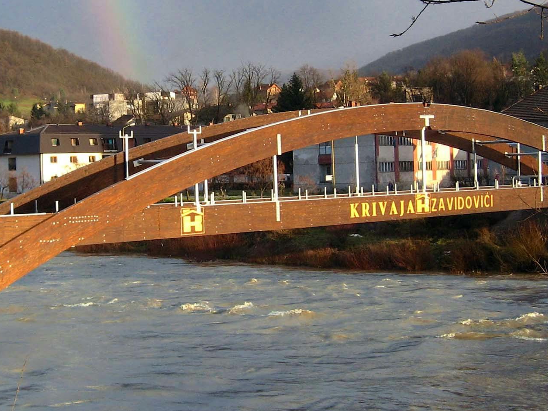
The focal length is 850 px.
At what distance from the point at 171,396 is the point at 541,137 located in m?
16.3

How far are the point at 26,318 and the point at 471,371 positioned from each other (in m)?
12.5

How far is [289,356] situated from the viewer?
1921cm

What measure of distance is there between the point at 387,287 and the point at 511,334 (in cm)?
856

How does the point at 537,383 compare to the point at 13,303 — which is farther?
the point at 13,303

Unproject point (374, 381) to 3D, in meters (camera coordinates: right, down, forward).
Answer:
(1.89, 3.36, 17.02)

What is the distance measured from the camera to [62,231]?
48.9 feet

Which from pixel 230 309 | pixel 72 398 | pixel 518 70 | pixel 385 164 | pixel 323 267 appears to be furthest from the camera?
pixel 518 70

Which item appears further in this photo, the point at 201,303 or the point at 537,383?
the point at 201,303

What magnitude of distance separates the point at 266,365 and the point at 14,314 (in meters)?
9.81

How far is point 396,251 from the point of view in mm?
35311

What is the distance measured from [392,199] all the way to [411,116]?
2.38m

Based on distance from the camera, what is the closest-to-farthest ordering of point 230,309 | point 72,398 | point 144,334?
point 72,398
point 144,334
point 230,309

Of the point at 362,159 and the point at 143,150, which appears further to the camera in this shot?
the point at 362,159

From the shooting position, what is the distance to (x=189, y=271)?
116 feet

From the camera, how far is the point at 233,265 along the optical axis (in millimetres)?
37596

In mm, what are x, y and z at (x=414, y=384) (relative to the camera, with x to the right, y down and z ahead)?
(2602, 3375, 16857)

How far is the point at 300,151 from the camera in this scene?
168ft

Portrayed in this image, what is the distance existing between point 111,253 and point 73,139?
20.7 metres

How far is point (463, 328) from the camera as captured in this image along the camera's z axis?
72.9 ft

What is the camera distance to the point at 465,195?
2474 centimetres

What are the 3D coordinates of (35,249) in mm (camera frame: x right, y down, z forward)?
(-4122, 765, 14469)

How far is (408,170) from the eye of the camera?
4959 centimetres
